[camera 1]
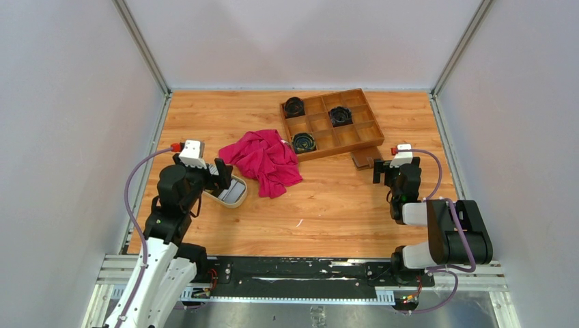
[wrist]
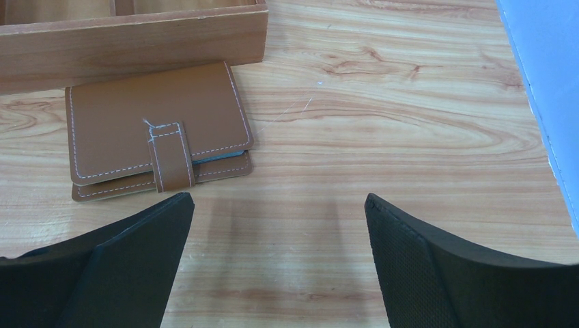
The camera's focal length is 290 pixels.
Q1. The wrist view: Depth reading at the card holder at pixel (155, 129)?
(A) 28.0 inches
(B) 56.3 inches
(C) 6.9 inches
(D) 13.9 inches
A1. (C) 6.9 inches

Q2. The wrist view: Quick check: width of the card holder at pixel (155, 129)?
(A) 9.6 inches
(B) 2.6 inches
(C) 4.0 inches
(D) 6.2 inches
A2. (C) 4.0 inches

